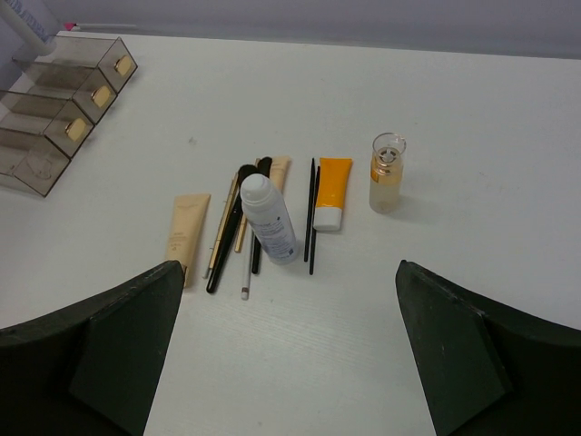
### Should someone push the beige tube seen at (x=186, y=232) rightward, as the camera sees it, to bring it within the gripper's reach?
yes

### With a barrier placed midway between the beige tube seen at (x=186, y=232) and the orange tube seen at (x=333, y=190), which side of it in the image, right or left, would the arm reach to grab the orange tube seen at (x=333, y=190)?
right

